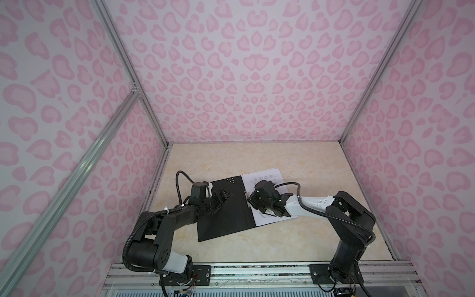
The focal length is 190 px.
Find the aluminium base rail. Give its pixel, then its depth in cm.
(373, 274), 75.8 cm
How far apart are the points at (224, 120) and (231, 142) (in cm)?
16.9
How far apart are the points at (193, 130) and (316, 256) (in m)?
0.963
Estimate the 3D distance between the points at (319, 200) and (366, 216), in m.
0.121
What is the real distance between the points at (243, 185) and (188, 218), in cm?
43.7
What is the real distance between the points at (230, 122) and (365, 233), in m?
0.888
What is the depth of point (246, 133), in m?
1.221
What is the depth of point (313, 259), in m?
0.793
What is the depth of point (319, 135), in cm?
123.7
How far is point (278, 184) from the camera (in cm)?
86.6
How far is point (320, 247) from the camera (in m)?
0.826
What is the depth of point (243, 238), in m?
0.844
